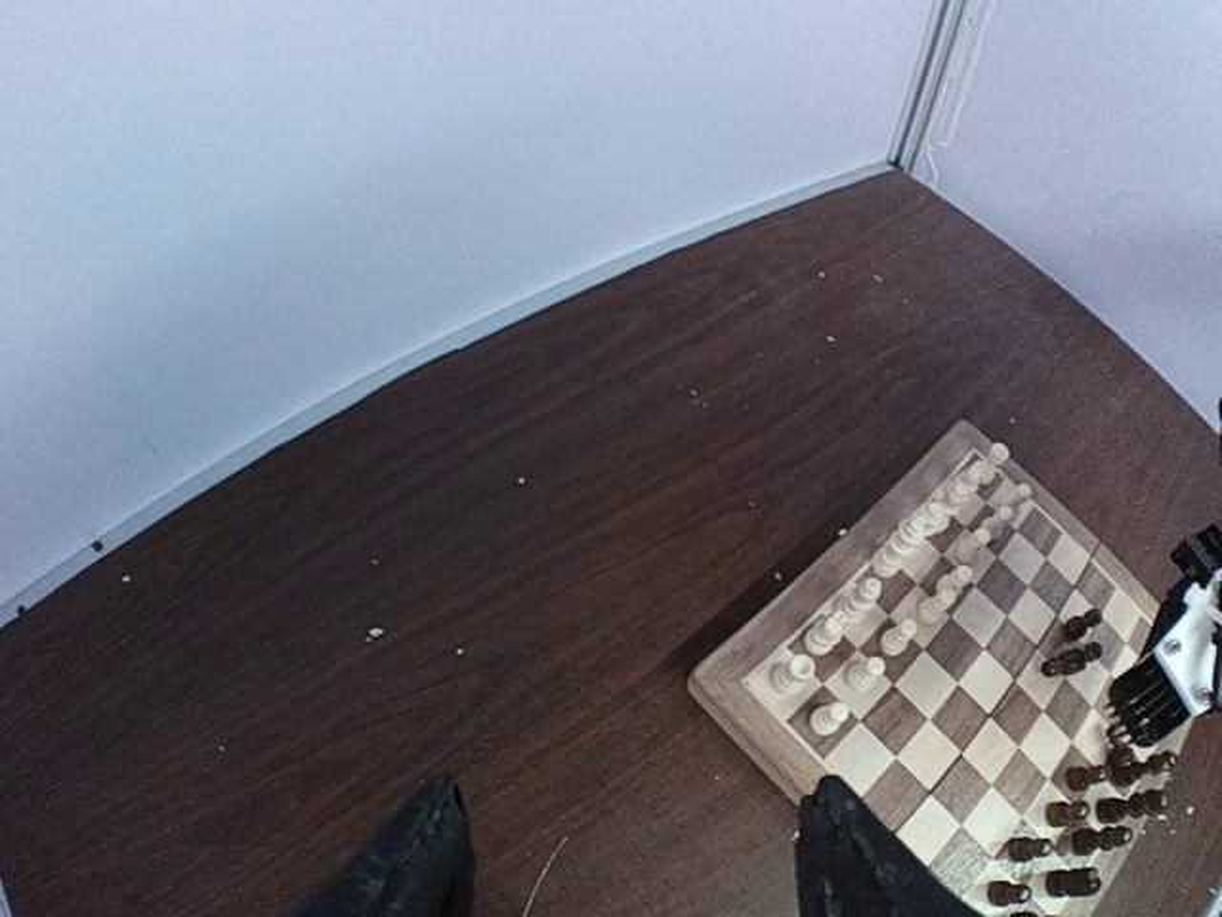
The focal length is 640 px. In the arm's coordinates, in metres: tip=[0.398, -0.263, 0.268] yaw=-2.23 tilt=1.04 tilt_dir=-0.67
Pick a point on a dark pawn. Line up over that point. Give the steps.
Dark pawn: pixel (1075, 629)
Where the gripper would land: (618, 855)
Error right in the picture ≈ 0.292 m
Error up in the picture ≈ 0.107 m
Picture right, in the arm's axes = (cos(yaw), sin(yaw)) = (cos(-2.23), sin(-2.23)) = (-0.612, -0.790)
Picture up, in the arm's axes = (-sin(yaw), cos(yaw)) = (0.790, -0.612)
Move = error right · picture right + error up · picture up = 0.292 · (-0.612, -0.790) + 0.107 · (0.790, -0.612) = (-0.094, -0.296) m
Target = tip + move = (0.398, -0.263) + (-0.094, -0.296) = (0.304, -0.559) m
Length of the move = √((-0.094)² + (-0.296)²) = 0.311 m
Lined up before the move (within 0.02 m)? 0.311 ≥ 0.02, so no
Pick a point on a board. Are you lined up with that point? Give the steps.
Board: pixel (961, 744)
Where the gripper would land: (618, 855)
Error right in the picture ≈ 0.193 m
Error up in the picture ≈ 0.047 m
Picture right, in the arm's axes = (cos(yaw), sin(yaw)) = (cos(-2.23), sin(-2.23)) = (-0.612, -0.790)
Picture up, in the arm's axes = (-sin(yaw), cos(yaw)) = (0.790, -0.612)
Move = error right · picture right + error up · picture up = 0.193 · (-0.612, -0.790) + 0.047 · (0.790, -0.612) = (-0.081, -0.181) m
Target = tip + move = (0.398, -0.263) + (-0.081, -0.181) = (0.317, -0.444) m
Length of the move = √((-0.081)² + (-0.181)²) = 0.198 m
Lined up (within 0.02 m)? 0.198 ≥ 0.02, so no
